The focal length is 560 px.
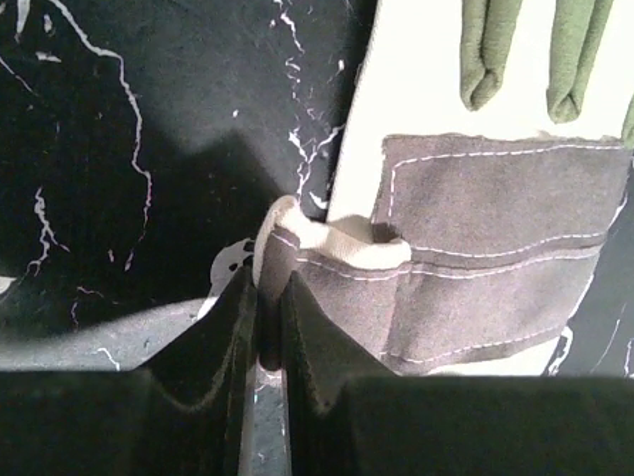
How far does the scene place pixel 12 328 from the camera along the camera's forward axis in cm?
12.1

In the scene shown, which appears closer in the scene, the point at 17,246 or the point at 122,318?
the point at 17,246

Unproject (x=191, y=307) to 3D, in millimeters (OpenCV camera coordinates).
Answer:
(-33, 18, 146)

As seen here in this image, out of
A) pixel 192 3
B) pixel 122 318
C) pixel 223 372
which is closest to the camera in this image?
pixel 223 372

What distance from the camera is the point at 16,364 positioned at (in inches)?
4.95

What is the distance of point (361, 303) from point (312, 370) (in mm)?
77

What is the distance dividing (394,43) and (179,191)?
0.063 metres

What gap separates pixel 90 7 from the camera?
0.100 m

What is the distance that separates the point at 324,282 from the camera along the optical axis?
15.1cm

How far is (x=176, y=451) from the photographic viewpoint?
0.048 meters

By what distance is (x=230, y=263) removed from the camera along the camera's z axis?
0.481 feet

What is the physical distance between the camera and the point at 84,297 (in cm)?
12.8

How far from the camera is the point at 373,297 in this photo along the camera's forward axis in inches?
6.24

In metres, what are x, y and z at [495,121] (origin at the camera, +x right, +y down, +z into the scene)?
(0.051, -0.033, 0.162)

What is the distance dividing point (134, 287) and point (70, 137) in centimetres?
4.2

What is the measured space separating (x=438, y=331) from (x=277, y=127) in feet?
0.284

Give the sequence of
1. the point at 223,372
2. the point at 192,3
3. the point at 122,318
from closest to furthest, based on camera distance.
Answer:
the point at 223,372
the point at 192,3
the point at 122,318

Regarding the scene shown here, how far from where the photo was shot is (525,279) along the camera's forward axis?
194mm

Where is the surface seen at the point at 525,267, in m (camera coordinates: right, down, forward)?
(0.069, 0.010, 0.191)

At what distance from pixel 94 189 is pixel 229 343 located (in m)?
0.050

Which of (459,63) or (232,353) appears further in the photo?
(459,63)

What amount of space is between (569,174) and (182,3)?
135 millimetres
